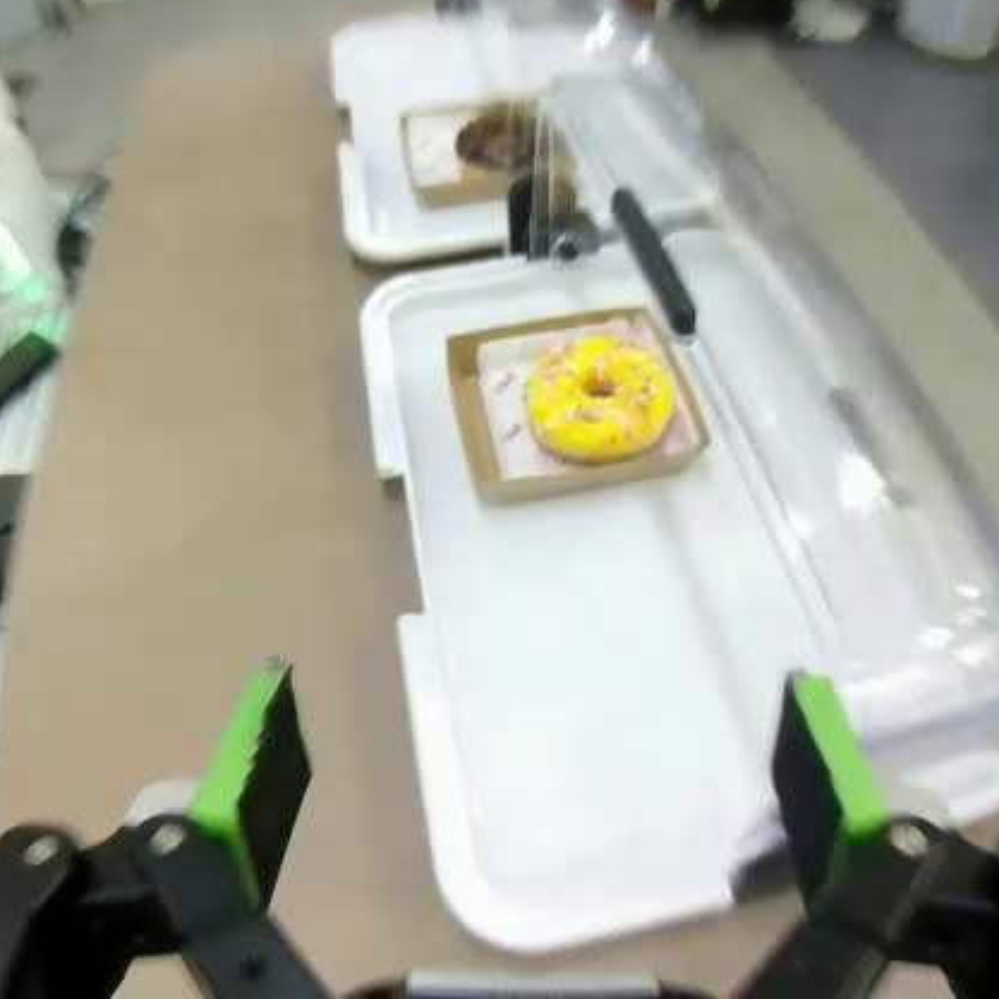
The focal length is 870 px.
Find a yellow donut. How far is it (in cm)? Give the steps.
Position in the image: (597, 394)
Edge pixels: (525, 401), (674, 401)
Size in pixels = 674 - 525 = 149 px
Real size ≈ 9.1 cm
Distance from the camera = focal length * real size / size in pixels = 870 * 9.1 / 149 = 53.1 cm
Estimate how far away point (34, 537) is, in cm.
53.0
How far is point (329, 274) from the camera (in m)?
0.682
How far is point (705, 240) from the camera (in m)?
0.379
